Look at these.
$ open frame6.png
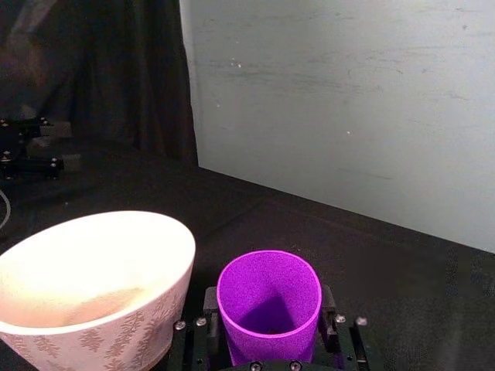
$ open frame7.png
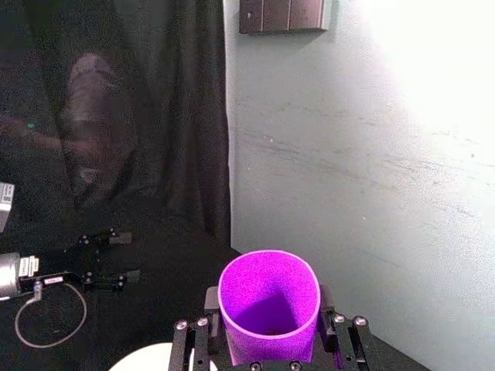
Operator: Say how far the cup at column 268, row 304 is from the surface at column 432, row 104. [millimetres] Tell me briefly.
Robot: Around 591 mm.
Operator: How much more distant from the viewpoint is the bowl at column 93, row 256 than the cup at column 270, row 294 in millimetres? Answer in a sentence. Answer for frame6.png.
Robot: My estimate is 87 mm.
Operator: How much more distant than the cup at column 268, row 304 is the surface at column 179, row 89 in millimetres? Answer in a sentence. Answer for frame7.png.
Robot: The gap is 716 mm.
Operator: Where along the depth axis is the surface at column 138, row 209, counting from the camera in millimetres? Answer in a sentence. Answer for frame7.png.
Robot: It's 842 mm away.
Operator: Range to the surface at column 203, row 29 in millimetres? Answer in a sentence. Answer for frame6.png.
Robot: The depth is 846 mm.
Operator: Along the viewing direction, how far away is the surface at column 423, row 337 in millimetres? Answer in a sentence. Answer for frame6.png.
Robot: The camera is 235 mm from the surface at column 423, row 337.
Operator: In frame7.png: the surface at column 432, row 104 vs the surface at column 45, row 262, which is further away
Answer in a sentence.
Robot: The surface at column 432, row 104 is further away.
